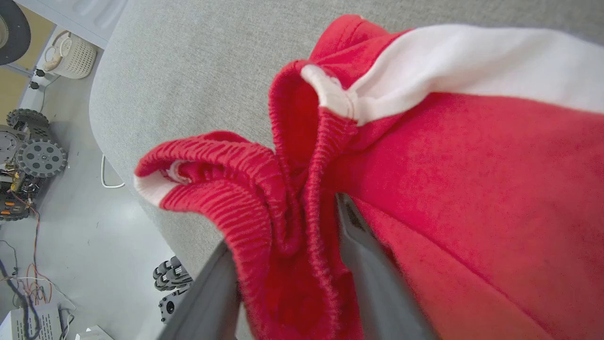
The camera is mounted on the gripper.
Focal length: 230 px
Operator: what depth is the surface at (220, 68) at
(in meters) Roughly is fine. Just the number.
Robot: 0.20
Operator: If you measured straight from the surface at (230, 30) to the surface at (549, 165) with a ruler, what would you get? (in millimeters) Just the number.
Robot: 233
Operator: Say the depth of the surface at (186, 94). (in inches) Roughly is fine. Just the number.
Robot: 9
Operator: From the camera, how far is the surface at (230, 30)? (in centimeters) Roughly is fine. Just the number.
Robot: 20
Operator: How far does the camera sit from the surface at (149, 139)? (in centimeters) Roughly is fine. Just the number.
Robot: 23
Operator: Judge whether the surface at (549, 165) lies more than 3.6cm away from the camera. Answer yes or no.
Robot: yes
